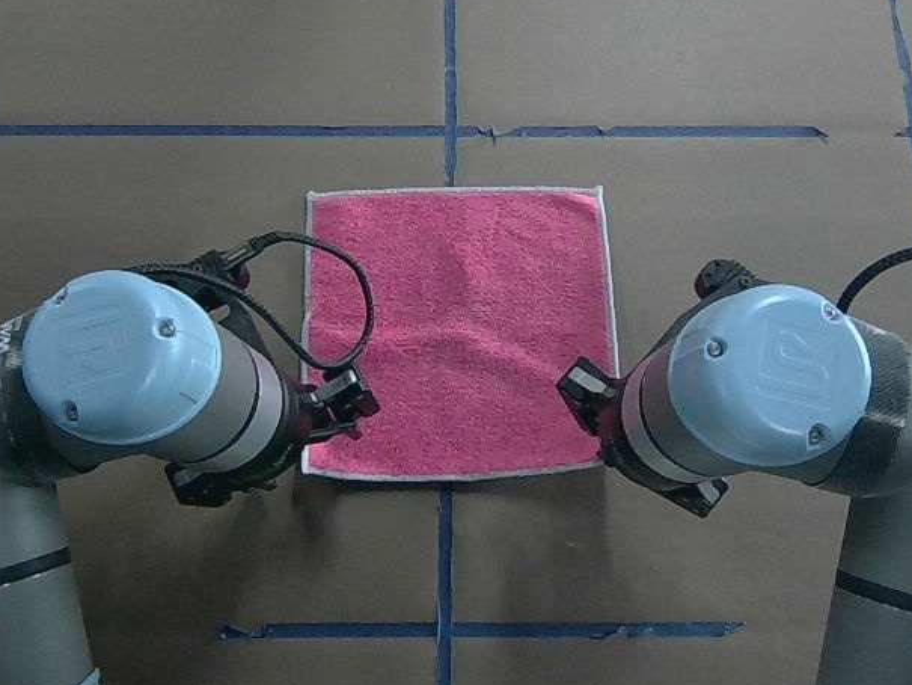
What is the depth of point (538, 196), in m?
0.881
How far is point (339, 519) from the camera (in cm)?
78.7
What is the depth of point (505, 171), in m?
0.886
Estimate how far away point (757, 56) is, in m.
0.929
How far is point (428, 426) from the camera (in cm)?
80.7
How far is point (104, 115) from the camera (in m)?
0.899
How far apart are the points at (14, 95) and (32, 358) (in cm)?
51.5
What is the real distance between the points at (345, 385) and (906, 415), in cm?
34.8
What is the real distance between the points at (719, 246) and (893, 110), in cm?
20.2
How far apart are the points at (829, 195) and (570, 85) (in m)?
0.238
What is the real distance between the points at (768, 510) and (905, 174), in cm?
31.3
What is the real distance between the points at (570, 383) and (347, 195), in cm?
28.8
